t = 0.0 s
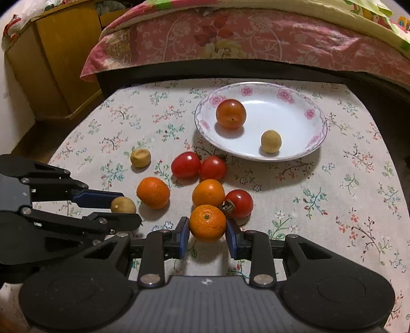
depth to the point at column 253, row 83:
30.4 centimetres
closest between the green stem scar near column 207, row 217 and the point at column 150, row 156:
the green stem scar near column 207, row 217
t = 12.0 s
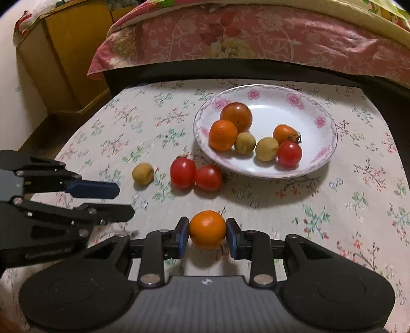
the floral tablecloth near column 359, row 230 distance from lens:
14.6 centimetres
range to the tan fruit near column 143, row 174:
22.3 centimetres
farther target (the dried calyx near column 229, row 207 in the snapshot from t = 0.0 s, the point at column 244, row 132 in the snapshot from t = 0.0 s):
the point at column 244, row 132 in the snapshot from t = 0.0 s
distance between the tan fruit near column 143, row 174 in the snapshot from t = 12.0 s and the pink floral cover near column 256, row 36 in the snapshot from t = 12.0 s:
30.5 centimetres
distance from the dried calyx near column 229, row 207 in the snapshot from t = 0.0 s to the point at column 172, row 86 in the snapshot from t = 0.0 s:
32.2 centimetres
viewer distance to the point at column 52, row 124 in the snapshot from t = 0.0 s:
80.0 centimetres
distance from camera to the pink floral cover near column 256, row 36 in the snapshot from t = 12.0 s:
28.6 centimetres
